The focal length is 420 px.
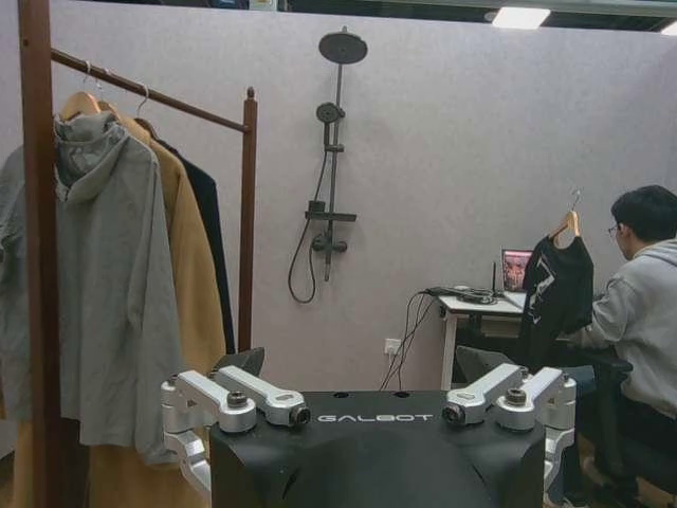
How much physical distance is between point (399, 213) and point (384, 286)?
1.379 feet

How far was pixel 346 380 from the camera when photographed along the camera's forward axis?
244.3 centimetres

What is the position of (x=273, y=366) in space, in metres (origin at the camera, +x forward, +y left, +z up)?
(2.443, 0.393, -0.620)

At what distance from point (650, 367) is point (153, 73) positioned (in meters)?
2.629

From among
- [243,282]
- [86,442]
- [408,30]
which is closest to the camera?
[86,442]

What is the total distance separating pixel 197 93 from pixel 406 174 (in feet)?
4.085

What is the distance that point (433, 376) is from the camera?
2387 millimetres

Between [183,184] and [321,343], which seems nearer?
[183,184]

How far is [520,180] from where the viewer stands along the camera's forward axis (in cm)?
230.6

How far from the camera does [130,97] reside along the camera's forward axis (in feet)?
7.497

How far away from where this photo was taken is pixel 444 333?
7.734ft

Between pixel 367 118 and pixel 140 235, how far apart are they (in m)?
1.704

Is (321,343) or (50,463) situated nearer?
(50,463)

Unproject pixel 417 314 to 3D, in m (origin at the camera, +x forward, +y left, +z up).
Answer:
(2.360, -0.432, -0.306)

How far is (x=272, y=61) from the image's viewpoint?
2275 millimetres

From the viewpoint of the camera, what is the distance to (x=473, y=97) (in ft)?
7.440

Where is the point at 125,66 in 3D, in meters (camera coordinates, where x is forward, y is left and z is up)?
(2.301, 1.198, 1.083)

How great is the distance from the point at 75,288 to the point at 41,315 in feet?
0.269

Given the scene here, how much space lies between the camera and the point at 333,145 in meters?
2.238

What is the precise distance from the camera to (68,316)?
3.005ft

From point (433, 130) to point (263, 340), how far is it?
4.972ft

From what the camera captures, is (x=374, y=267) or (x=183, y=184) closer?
(x=183, y=184)

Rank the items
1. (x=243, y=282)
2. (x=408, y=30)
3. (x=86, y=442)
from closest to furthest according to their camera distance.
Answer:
(x=86, y=442) < (x=243, y=282) < (x=408, y=30)
